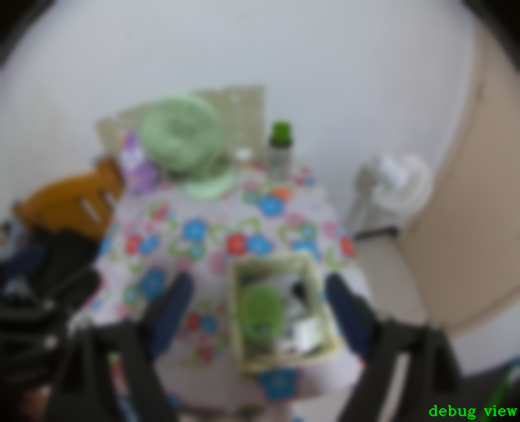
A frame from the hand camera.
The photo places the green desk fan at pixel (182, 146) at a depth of 407 millimetres.
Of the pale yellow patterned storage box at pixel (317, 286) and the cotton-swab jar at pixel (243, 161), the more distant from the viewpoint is the cotton-swab jar.
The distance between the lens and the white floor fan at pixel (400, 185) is 626 millimetres.
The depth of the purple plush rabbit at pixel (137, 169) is 546 millimetres.
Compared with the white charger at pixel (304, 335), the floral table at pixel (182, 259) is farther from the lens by 175 millimetres.
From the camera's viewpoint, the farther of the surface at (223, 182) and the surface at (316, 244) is the surface at (223, 182).
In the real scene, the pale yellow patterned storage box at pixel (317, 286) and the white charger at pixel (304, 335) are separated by 86 millimetres, point to point.
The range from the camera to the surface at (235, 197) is 594 millimetres.
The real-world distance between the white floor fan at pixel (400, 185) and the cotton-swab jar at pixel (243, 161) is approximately 598 millimetres.
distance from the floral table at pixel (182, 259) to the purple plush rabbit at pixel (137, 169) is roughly 347 millimetres
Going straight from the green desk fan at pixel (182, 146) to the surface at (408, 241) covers 1501 millimetres.
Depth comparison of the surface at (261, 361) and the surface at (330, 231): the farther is the surface at (330, 231).
